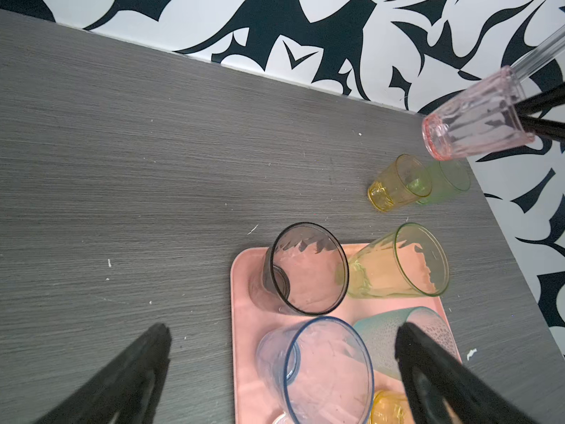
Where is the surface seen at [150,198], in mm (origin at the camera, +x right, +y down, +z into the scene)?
(-187, -19, 334)

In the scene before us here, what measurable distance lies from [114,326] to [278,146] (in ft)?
1.160

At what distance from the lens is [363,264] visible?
332 mm

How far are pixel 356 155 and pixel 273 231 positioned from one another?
0.905 feet

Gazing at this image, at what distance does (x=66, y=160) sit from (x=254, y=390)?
0.371 m

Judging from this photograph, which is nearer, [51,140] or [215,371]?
[215,371]

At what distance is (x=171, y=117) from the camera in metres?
0.393

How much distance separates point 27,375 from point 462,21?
2.927 feet

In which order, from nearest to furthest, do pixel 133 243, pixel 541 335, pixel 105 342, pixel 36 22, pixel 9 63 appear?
pixel 105 342, pixel 133 243, pixel 9 63, pixel 36 22, pixel 541 335

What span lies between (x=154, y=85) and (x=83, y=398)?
0.456 meters

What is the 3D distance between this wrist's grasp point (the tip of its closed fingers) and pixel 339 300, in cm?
14.2

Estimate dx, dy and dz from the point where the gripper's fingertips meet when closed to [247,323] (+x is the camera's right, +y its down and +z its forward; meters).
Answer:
(-0.045, 0.091, 0.224)

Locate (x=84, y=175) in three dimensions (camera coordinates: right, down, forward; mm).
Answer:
(-266, -46, 313)

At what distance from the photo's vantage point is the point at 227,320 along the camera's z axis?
0.315 metres

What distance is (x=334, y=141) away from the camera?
52.1cm

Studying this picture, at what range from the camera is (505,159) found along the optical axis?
67.3 centimetres

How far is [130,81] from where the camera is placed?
0.389 metres

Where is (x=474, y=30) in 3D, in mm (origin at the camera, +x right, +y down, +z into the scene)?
(449, -397, 537)

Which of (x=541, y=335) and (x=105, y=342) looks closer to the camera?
(x=105, y=342)

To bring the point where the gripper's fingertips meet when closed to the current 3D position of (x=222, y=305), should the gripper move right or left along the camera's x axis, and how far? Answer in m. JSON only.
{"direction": "left", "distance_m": 0.078}

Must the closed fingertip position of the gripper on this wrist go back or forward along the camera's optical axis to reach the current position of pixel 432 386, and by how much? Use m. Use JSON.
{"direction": "back", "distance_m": 0.025}

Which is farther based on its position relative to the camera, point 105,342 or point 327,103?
point 327,103

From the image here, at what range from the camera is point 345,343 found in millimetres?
233

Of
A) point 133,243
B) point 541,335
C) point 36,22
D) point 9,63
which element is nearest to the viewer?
point 133,243

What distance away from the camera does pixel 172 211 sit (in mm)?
339

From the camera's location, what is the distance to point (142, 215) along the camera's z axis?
32.2 cm

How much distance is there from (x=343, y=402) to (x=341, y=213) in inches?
11.21
